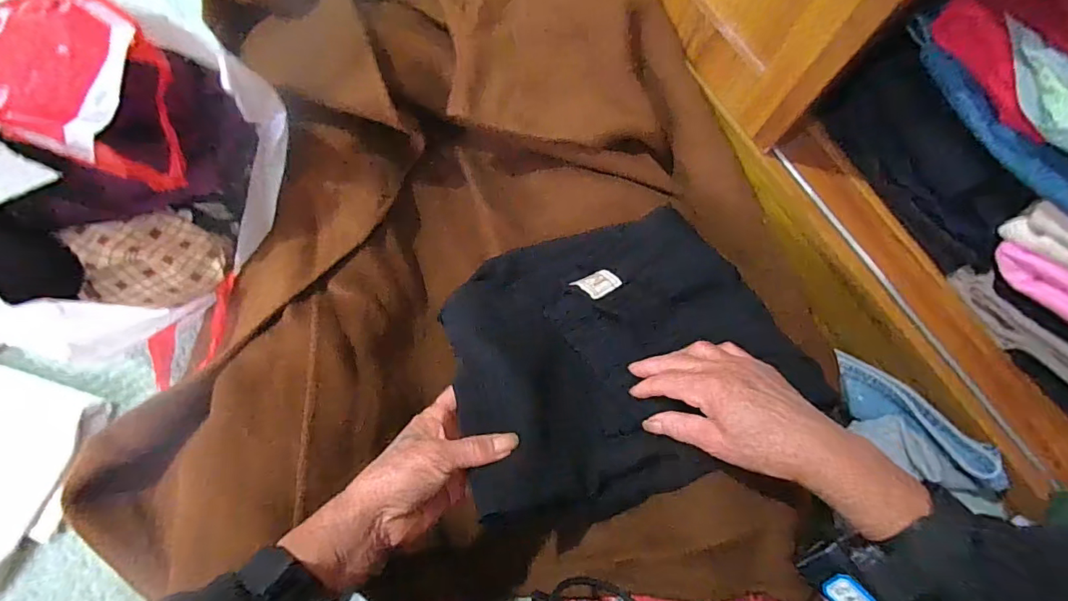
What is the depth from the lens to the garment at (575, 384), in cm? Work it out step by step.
Opposite edges: (472, 498), (838, 394)
Physical size across the line of sight: about 34.4 cm
Size in pixels = sqrt((838 - 472)^2 + (498 - 394)^2) = 380 px
Focal length: about 470 px
Depth = focal length * physical size / size in pixels = 470 * 34.4 / 380 = 42.5 cm
